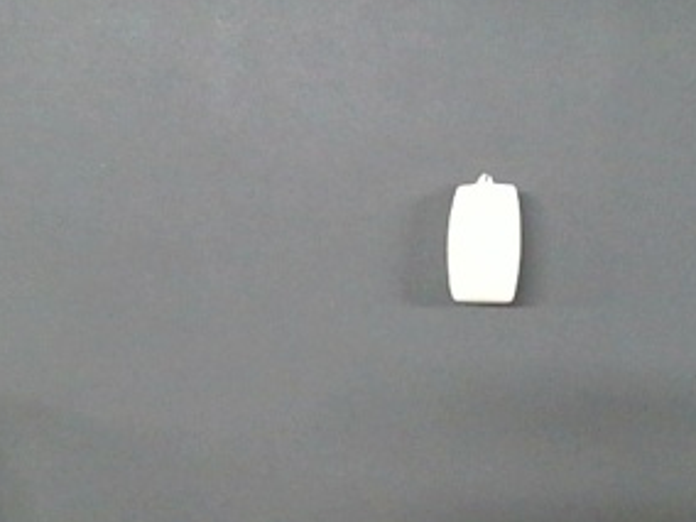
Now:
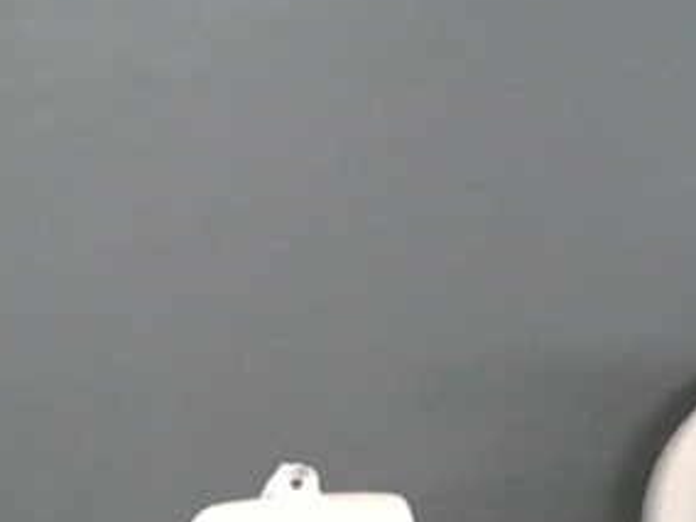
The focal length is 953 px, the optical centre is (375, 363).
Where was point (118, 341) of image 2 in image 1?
[544, 498]
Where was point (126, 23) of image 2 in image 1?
[599, 206]
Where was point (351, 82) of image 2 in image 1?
out of view
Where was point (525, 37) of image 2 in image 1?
out of view
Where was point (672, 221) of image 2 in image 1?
out of view
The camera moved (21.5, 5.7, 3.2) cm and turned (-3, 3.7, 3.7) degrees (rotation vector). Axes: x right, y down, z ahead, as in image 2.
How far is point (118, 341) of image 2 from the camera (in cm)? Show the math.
Same point in image 1: (544, 498)
Lens distortion: small
Without the rotation = (544, 498) rotated by (3, -3.7, -3.7) degrees = (487, 437)
Shift in x = 487 - 118 = 369 px
Pixels from centre = 487 - 375 = 112 px
Depth = (focal length × move right - pixels from centre × move ahead) / shift = (953 × 21.5 - 112 × 3.2) / 369 = (20489.5 - 358.4) / 369 = 20131.1 / 369 = 54.6 cm
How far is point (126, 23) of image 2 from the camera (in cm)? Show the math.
Same point in image 1: (599, 206)
Lens distortion: small
Without the rotation = (599, 206) rotated by (3, -3.7, -3.7) degrees = (525, 144)
Shift in x = 525 - 126 = 399 px
Pixels from centre = 525 - 375 = 150 px
Depth = (focal length × move right - pixels from centre × move ahead) / shift = (953 × 21.5 - 150 × 3.2) / 399 = (20489.5 - 480) / 399 = 20009.5 / 399 = 50.1 cm
